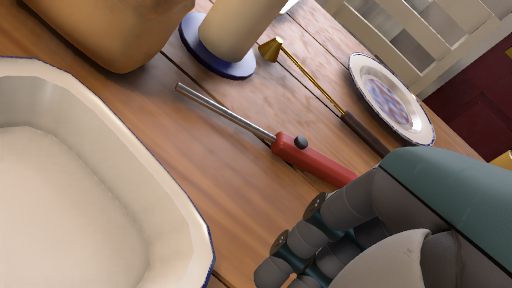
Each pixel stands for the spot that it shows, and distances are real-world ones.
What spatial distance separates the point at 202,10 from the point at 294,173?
25.7cm

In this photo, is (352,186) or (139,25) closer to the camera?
(352,186)

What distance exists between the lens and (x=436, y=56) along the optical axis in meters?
1.175

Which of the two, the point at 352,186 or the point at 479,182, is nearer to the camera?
the point at 479,182

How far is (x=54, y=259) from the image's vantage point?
231 mm

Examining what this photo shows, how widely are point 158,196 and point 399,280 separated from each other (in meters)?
0.214

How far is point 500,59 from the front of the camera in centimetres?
137.4

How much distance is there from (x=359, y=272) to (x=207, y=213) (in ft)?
0.816

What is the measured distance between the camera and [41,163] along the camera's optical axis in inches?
10.28

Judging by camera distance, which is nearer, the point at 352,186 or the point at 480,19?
the point at 352,186

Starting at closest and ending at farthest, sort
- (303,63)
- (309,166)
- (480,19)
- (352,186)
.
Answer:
(352,186)
(309,166)
(303,63)
(480,19)

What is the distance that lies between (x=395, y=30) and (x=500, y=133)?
0.609 metres

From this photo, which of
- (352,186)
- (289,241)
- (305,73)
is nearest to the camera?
(352,186)

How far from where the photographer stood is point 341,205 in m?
0.150

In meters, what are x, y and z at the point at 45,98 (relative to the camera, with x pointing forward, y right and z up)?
(0.266, -0.145, 0.031)

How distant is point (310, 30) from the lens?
0.713 m

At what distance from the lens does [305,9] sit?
2.505 ft

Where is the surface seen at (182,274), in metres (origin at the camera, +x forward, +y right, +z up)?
(0.239, -0.045, -0.081)

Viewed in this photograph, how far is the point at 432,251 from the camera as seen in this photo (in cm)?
7.9

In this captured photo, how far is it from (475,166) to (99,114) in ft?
0.790

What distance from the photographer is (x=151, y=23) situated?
309mm

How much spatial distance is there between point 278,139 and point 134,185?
7.24 inches

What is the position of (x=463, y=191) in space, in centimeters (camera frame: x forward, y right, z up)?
(8.4, 4.5, -1.0)
